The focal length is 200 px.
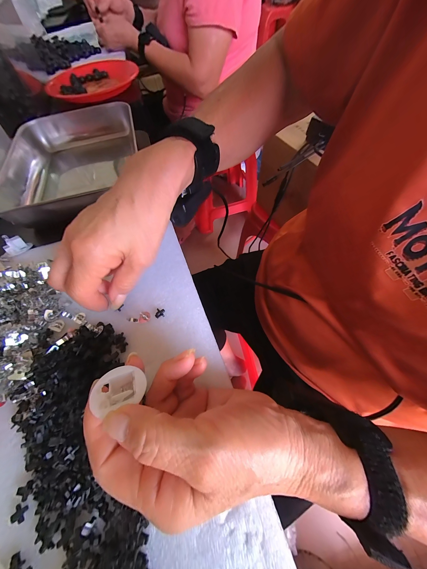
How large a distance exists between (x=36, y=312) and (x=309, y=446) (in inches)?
10.23

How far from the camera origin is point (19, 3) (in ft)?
2.052

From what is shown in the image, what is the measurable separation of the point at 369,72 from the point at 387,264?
0.524 feet

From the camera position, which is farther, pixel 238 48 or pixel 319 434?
pixel 238 48

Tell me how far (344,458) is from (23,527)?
216 millimetres

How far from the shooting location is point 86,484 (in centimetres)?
13.6

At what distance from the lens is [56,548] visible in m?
0.128

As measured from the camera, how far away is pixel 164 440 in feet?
0.312

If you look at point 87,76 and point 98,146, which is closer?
point 98,146

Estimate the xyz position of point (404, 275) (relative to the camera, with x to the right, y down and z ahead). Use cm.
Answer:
(14.4, -0.6, 14.9)

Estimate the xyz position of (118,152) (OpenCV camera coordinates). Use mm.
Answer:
(-205, -285, 427)

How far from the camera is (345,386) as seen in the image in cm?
23.2

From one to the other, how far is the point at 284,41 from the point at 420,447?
363 mm

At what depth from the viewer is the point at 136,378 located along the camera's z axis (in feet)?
0.438

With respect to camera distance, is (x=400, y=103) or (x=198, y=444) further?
(x=400, y=103)

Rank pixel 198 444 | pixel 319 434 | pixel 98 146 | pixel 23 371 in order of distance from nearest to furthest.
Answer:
pixel 198 444
pixel 319 434
pixel 23 371
pixel 98 146

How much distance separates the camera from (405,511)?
0.354ft

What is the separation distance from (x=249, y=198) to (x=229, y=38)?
66.2 cm

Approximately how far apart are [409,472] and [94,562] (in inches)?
7.97

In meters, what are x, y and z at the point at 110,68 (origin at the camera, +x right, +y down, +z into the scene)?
(-0.297, -0.624, 0.570)

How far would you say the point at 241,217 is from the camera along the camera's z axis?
1.212m

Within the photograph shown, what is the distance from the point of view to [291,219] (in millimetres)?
347

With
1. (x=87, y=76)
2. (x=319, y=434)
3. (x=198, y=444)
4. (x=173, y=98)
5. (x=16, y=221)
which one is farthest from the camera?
(x=173, y=98)
